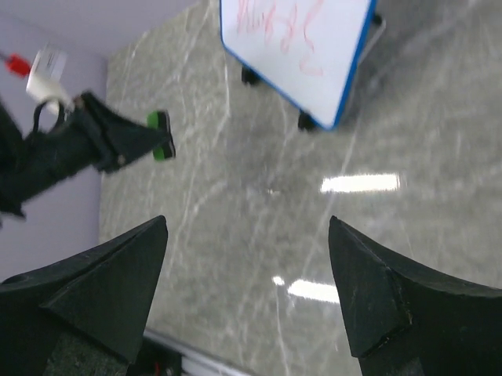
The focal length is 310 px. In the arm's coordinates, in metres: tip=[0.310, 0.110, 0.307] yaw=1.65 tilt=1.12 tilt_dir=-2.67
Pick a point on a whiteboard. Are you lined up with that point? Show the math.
Whiteboard: pixel (302, 45)
Spot straight below the gripper: (403, 221)
Gap right in the image ≈ -0.091 m
Gap up in the image ≈ 0.225 m
Image right, in the arm's axes = (cos(yaw), sin(yaw)) = (cos(1.65), sin(1.65)) = (-0.079, 0.997)
Image up, in the arm's axes = (-sin(yaw), cos(yaw)) = (-0.997, -0.079)
Move = gap right · image right + gap up · image up = -0.091 · (-0.079, 0.997) + 0.225 · (-0.997, -0.079) = (-0.217, -0.109) m
Target = tip + move = (0.310, 0.110) + (-0.217, -0.109) = (0.093, 0.001) m
Distance to move = √((-0.217)² + (-0.109)²) = 0.243 m
Lined up (within 0.02 m)? 0.243 ≥ 0.02, so no
